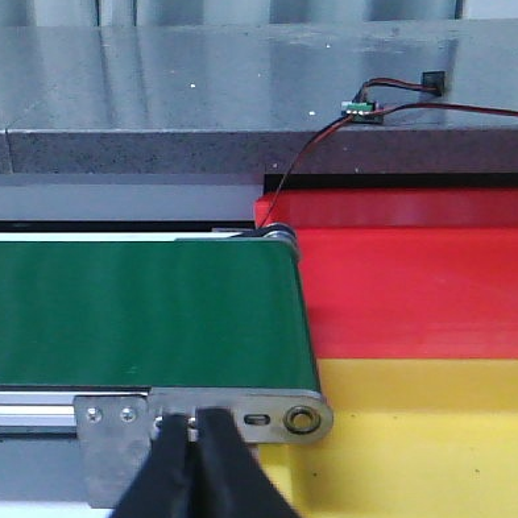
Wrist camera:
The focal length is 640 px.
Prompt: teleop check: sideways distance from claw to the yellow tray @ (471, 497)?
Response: right 13.0 cm

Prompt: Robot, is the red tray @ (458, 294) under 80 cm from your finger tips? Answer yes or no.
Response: yes

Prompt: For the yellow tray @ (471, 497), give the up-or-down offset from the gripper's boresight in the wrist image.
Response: down 13.1 cm

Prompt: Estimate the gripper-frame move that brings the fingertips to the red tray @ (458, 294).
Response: right 19.1 cm, down 9.9 cm, forward 33.5 cm

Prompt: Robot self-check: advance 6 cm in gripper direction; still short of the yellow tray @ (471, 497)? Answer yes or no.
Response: yes

